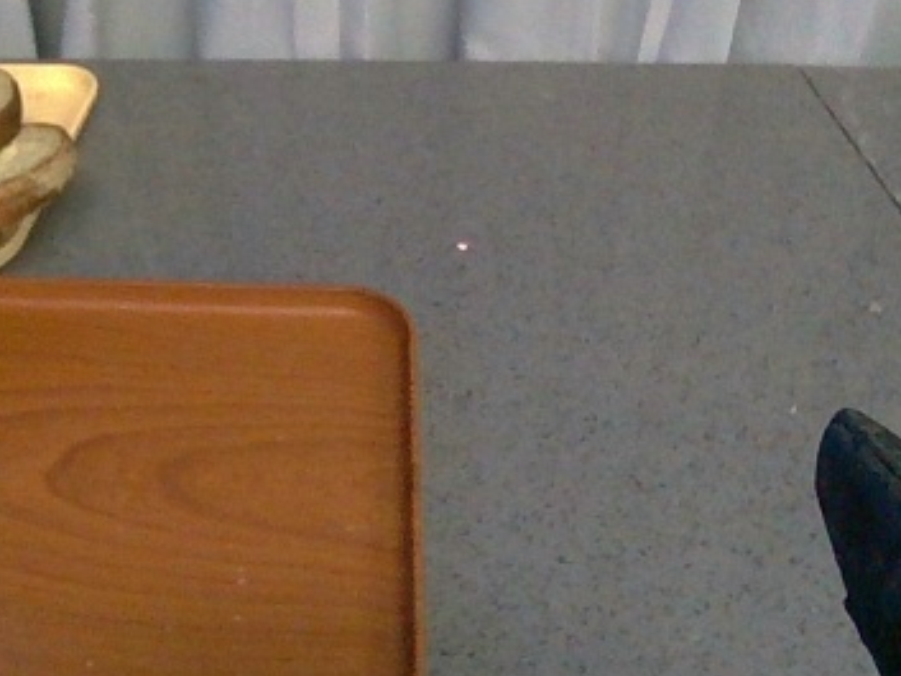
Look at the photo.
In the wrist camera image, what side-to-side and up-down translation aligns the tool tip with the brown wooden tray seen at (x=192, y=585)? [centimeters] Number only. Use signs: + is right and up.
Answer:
(-5.3, -23.1)
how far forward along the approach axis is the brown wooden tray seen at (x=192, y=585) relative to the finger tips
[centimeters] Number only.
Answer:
17.2
